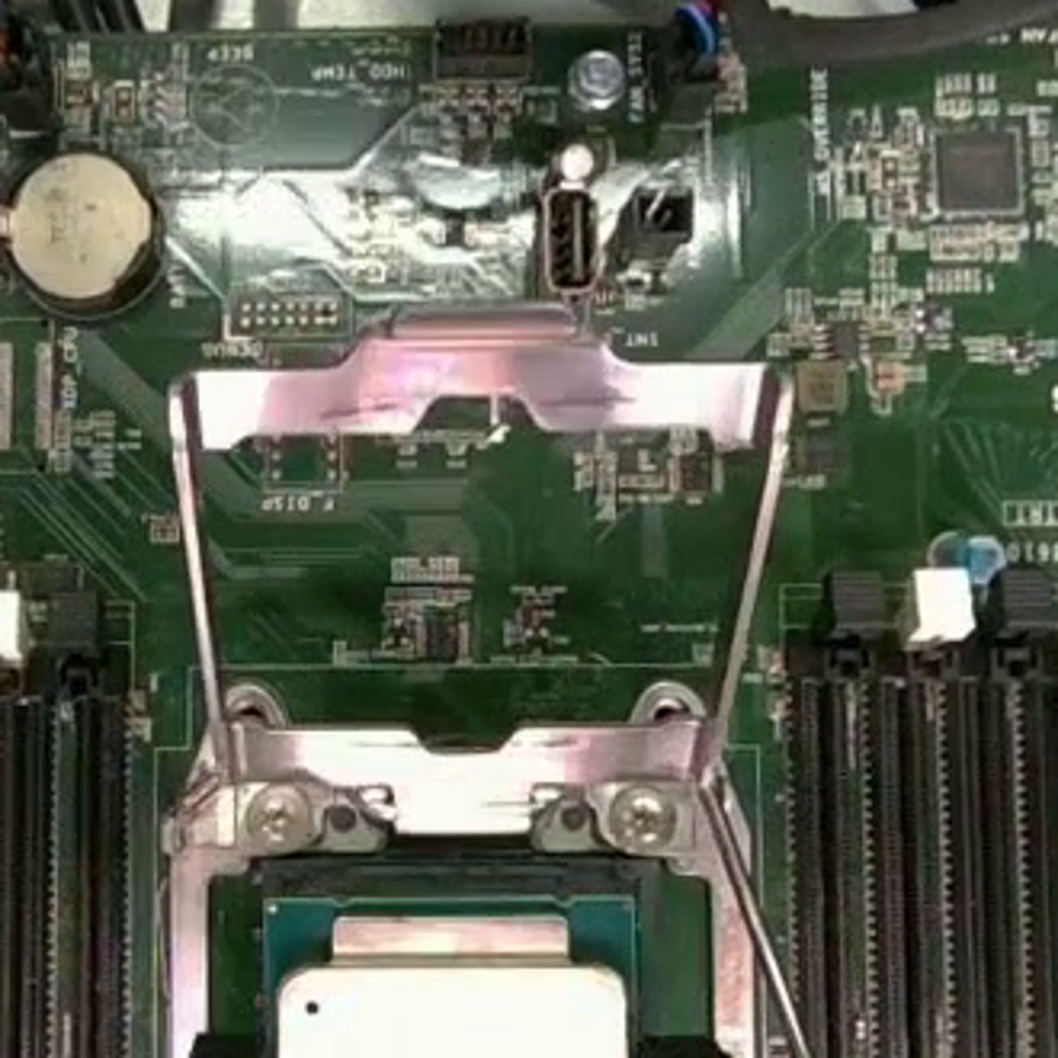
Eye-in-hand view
Question: I want a half-size crop that excludes the part of the green circuit board at 947,238. Which half do I discard, left or right?
a: right
b: left
Answer: a

Question: Hit the chip at 976,158 sideways toward the farthest side edge of the frame. Which way is that, left or right?
a: left
b: right
Answer: a

Question: Going by the picture, should the green circuit board at 947,238 be shifted left or right to make it less off-centre?
a: right
b: left
Answer: b

